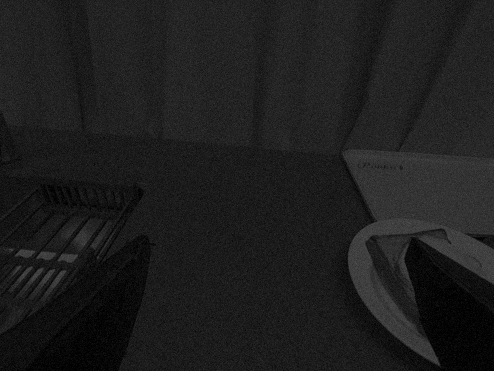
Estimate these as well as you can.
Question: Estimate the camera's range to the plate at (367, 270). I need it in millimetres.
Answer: The plate at (367, 270) sits 381mm from the camera.

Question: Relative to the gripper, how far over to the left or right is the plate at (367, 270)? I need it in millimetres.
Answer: Taken left-right from the claw, the plate at (367, 270) is located 139mm to the right.

